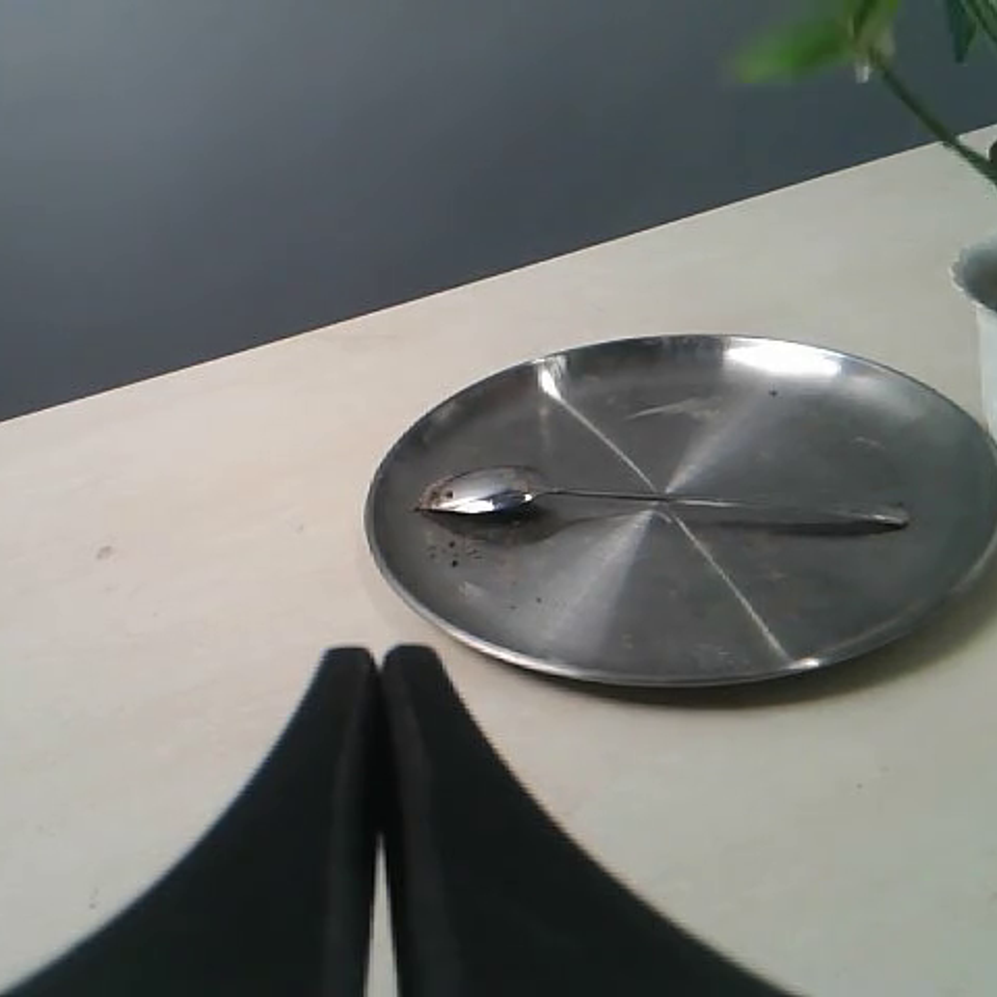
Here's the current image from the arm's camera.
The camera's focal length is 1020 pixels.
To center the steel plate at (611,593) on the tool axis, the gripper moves 98mm to the right and 127mm down.
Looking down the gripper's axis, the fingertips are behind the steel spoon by 343mm.
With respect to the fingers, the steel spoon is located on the right.
